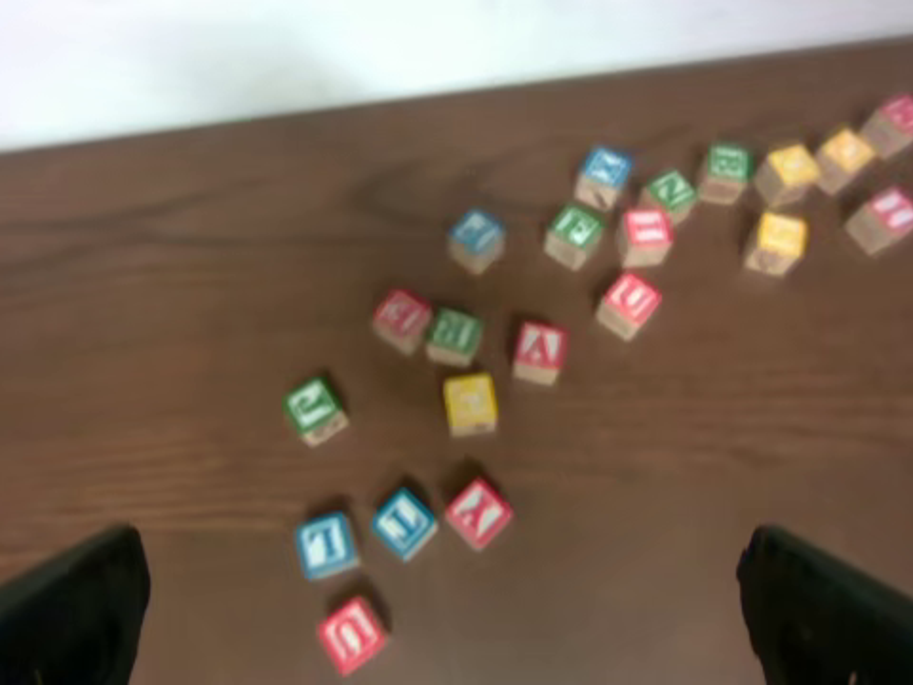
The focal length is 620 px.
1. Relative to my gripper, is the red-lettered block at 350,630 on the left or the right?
left
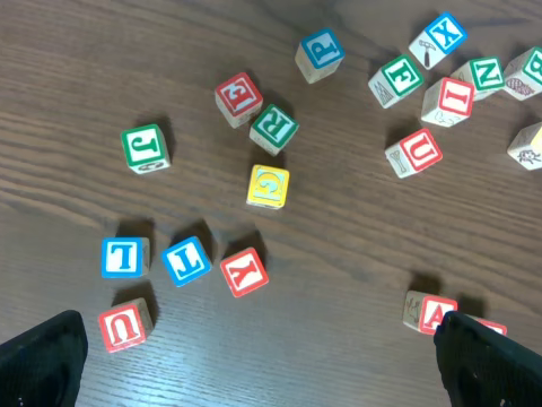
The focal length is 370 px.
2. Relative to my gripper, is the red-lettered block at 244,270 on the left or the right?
left
